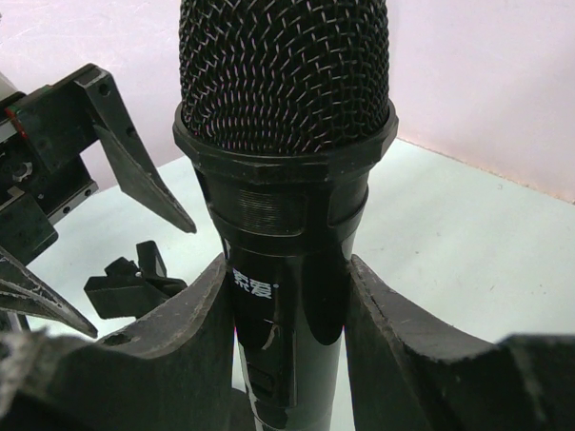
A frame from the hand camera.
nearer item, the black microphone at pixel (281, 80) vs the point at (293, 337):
The black microphone at pixel (281, 80)
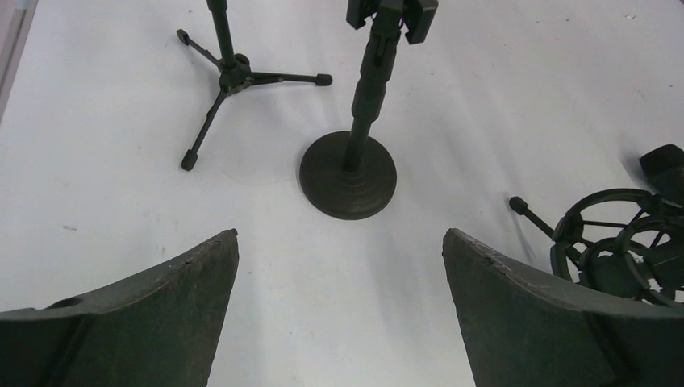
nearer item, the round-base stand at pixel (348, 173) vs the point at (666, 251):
The point at (666, 251)
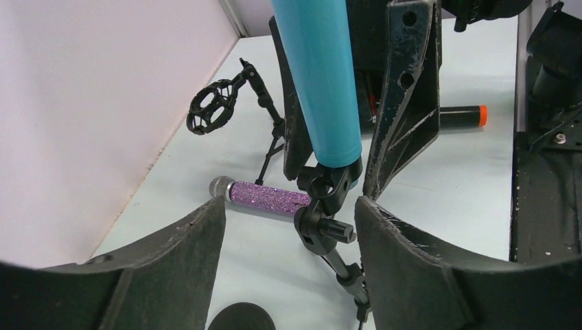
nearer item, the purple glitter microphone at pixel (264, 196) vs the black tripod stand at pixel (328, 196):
The black tripod stand
